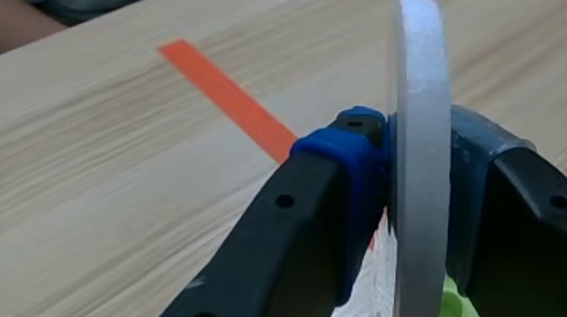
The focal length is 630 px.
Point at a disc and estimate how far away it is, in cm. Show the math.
Location: (410, 248)
Edge pixels: (389, 206), (448, 210)
Size in the image = sqrt((448 - 389)**2 + (210 - 206)**2) = 59 px
True size ~ 1.1 cm
Depth = focal length * true size / size in the image = 630 * 1.1 / 59 = 11.7 cm
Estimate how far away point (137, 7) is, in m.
0.45
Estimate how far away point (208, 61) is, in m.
0.40
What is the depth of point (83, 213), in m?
0.31
